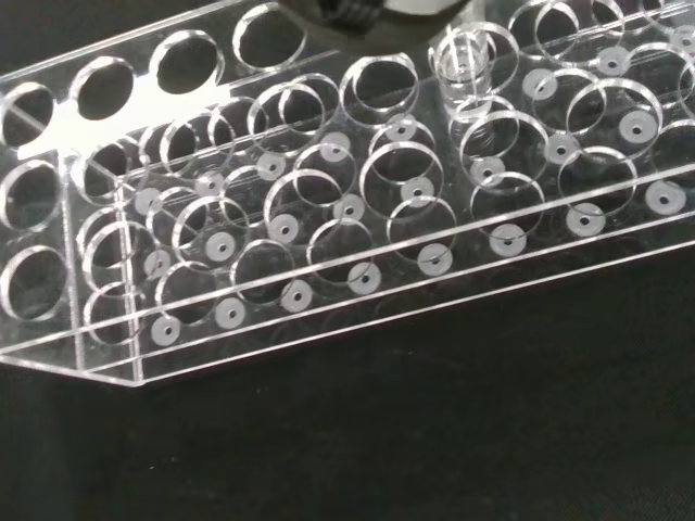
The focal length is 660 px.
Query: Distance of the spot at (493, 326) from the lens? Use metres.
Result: The spot at (493, 326) sits about 0.214 m away.
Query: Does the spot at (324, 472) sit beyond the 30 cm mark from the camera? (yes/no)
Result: No
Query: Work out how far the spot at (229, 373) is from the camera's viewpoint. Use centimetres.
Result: Its depth is about 22.8 cm.
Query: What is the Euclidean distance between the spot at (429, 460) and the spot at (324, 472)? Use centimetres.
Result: It comes to 3.4 cm.
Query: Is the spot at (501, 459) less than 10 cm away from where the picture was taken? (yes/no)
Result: No
